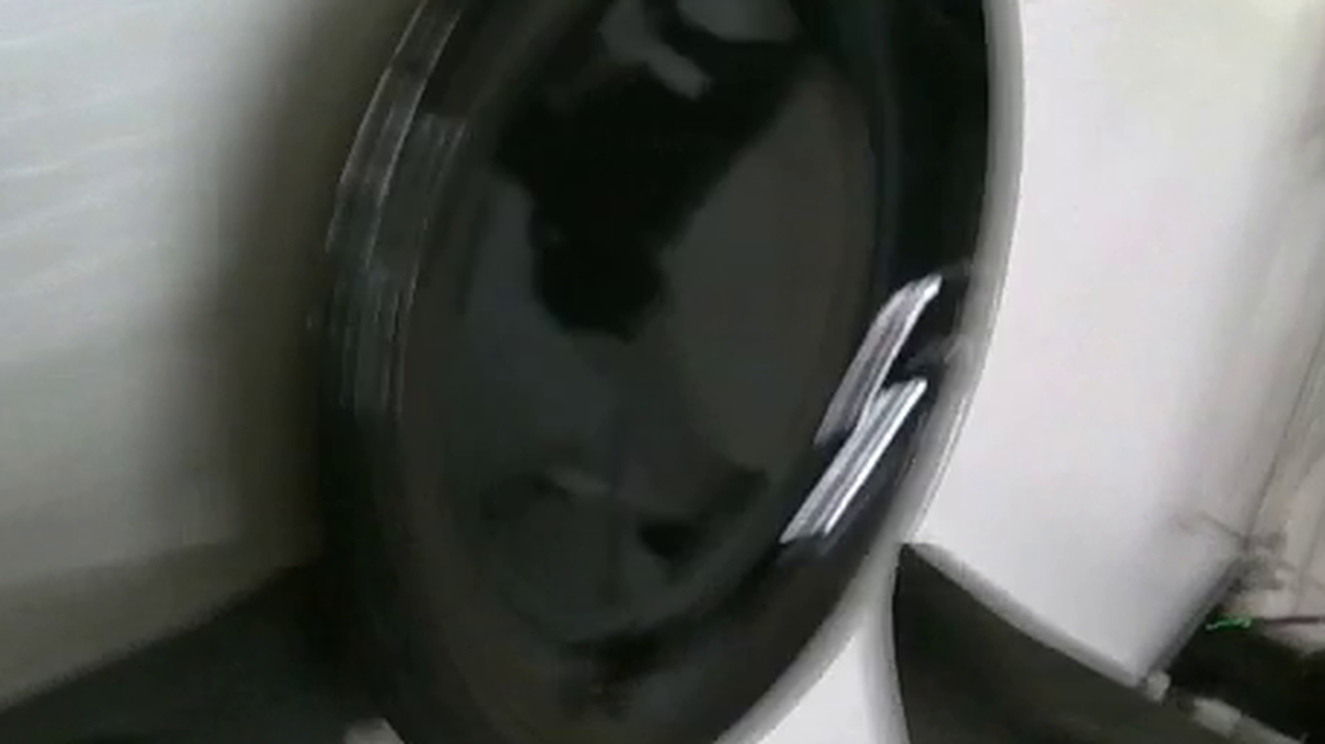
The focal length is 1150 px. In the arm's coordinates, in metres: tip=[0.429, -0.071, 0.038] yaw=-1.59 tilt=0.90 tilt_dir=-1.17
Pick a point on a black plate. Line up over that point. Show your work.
Black plate: pixel (666, 245)
Spot straight below the gripper: (575, 541)
Error right in the image ≈ 0.022 m
Error up in the image ≈ 0.035 m
Image right, in the arm's axes = (cos(yaw), sin(yaw)) = (cos(-1.59), sin(-1.59)) = (-0.019, -1.000)
Image up, in the arm's axes = (-sin(yaw), cos(yaw)) = (1.000, -0.019)
Move = error right × image right + error up × image up = 0.022 × (-0.019, -1.000) + 0.035 × (1.000, -0.019) = (0.035, -0.023) m
New position = tip + move = (0.429, -0.071) + (0.035, -0.023) = (0.464, -0.094) m
Distance to move = √(0.035² + (-0.023)²) = 0.042 m
Lined up before the move (within 0.02 m)? 0.042 ≥ 0.02, so no
